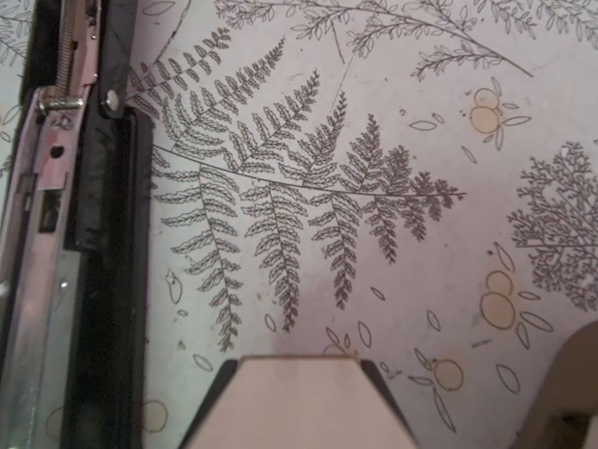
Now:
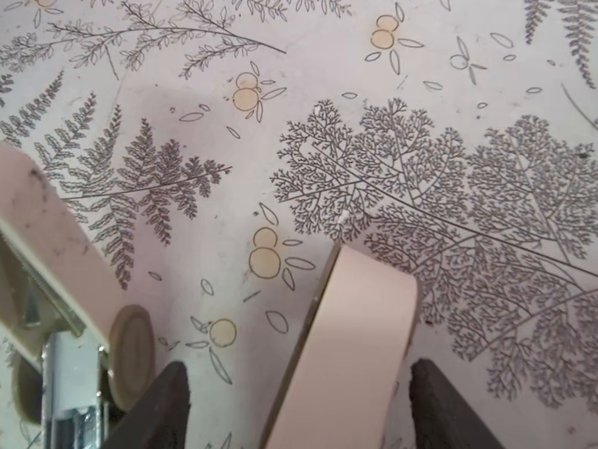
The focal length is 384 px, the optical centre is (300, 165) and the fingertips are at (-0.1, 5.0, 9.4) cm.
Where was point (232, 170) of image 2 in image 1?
[466, 197]
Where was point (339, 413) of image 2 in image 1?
out of view
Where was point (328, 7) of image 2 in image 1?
[583, 34]
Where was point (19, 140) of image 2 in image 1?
[235, 106]
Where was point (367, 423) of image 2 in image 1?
out of view
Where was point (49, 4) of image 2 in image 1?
out of view
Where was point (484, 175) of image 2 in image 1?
out of view
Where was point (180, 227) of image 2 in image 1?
[407, 247]
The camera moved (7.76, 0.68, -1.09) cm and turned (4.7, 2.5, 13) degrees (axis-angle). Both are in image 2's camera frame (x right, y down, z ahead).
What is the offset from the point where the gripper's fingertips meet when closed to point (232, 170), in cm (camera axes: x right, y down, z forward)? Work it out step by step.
Same point in image 1: (466, 197)
Lens distortion: small
Corrected for the turn = (466, 197) rotated by (-4.7, -2.5, -13) degrees = (454, 192)
Disparity in x = 454 - 232 = 222 px
Pixels from centre = 454 - 300 = 154 px
Depth = (focal length * move right - pixels from centre * move ahead) / disparity = (384 * 7.76 - 154 * (-1.09)) / 222 = (2979.84 - (-167.86)) / 222 = 3147.7 / 222 = 14.2 cm
Right of the camera = (x - centre x) * depth / focal length = (232 - 300) * 14.2 / 384 = -2.5 cm
Down from the camera = (y - centre y) * depth / focal length = (170 - 165) * 14.2 / 384 = 0.2 cm
Offset = (right, down, depth) - fingertips = (-2.5, 0.2, 14.2) - (-0.1, 5.0, 9.4) = (-2.4, -4.8, 4.8) cm
Would closing now pinch that exact spot? no
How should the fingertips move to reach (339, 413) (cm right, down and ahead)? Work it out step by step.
Same point in image 1: out of view, so can't triangulate
Depth by eye: about 8.3 cm
Right of the camera: about 0.8 cm
Down from the camera: about 5.0 cm
Offset = (right, down, depth) - fingertips = (0.8, 5.0, 8.3) - (-0.1, 5.0, 9.4) = (0.9, 0.0, -1.1) cm
Would closing now pinch that exact spot? yes
